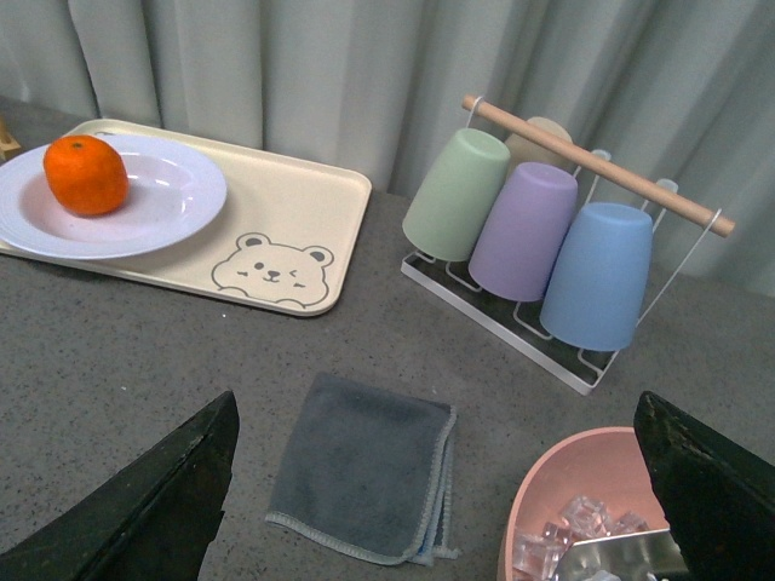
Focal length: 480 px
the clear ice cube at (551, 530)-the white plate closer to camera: The clear ice cube
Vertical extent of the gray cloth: 2.5 centimeters
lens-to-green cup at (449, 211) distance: 43.2 centimeters
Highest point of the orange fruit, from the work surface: 7.6 centimeters
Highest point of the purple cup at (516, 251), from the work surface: 16.5 centimeters
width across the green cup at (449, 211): 6.7 centimeters
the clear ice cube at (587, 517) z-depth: 31.2 centimeters
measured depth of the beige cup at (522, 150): 44.9 centimeters
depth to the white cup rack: 49.0 centimeters
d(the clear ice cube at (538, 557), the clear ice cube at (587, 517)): 4.8 centimeters
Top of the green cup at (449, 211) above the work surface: 16.5 centimeters
